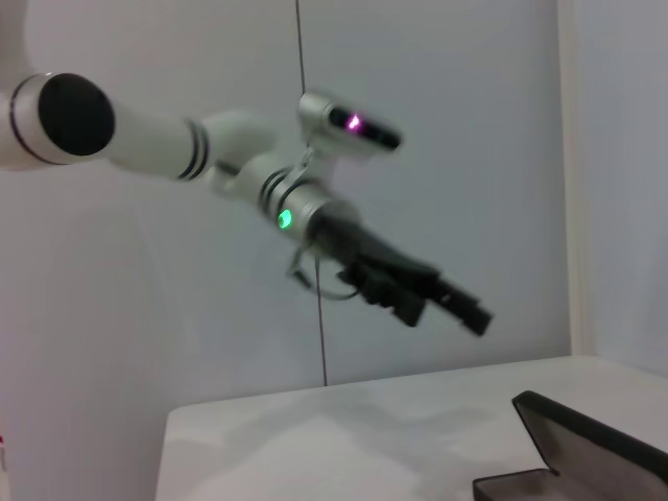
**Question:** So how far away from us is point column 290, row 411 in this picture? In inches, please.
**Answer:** About 29.6 in.

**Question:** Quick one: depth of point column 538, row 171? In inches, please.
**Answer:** About 36.7 in.

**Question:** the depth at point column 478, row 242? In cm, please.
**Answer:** About 91.2 cm.

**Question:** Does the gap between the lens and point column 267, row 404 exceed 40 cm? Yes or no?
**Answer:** Yes.

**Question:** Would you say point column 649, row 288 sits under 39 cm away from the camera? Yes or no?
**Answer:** No.

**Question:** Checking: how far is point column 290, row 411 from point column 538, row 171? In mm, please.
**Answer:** About 499 mm.

